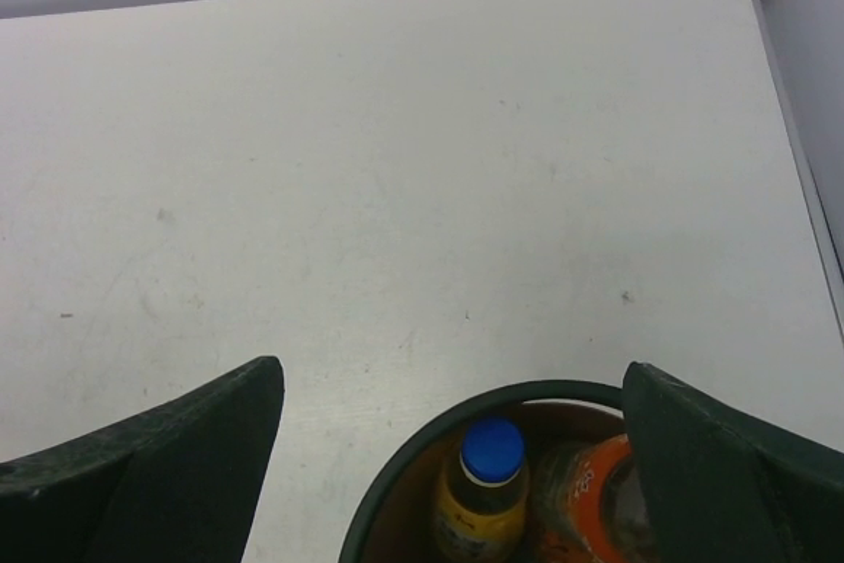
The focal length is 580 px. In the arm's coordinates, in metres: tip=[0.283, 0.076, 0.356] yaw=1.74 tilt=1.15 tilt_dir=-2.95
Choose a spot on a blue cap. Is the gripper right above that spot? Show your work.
Blue cap: at (492, 444)
Spot straight below the gripper: (468, 408)
Gap right in the picture ≈ 0.010 m
Gap up in the picture ≈ -0.014 m
Picture right, in the arm's axes = (cos(yaw), sin(yaw)) = (cos(1.74), sin(1.74)) = (-0.168, 0.986)
Picture up, in the arm's axes = (-sin(yaw), cos(yaw)) = (-0.986, -0.168)
Move = gap right × picture right + gap up × picture up = 0.010 × (-0.168, 0.986) + (-0.014) × (-0.986, -0.168) = (0.012, 0.012) m
New position = tip + move = (0.283, 0.076) + (0.012, 0.012) = (0.295, 0.088) m
Distance to move = √(0.012² + 0.012²) = 0.017 m
Lined up (within 0.02 m)? 0.017 < 0.02, so yes
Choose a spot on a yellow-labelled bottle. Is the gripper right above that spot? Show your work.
Yellow-labelled bottle: at (483, 482)
Spot straight below the gripper: (468, 408)
Gap right in the picture ≈ 0.006 m
Gap up in the picture ≈ -0.031 m
Picture right, in the arm's axes = (cos(yaw), sin(yaw)) = (cos(1.74), sin(1.74)) = (-0.168, 0.986)
Picture up, in the arm's axes = (-sin(yaw), cos(yaw)) = (-0.986, -0.168)
Move = gap right × picture right + gap up × picture up = 0.006 × (-0.168, 0.986) + (-0.031) × (-0.986, -0.168) = (0.030, 0.011) m
New position = tip + move = (0.283, 0.076) + (0.030, 0.011) = (0.313, 0.087) m
Distance to move = √(0.030² + 0.011²) = 0.032 m
Lined up (within 0.02 m)? 0.032 ≥ 0.02, so no
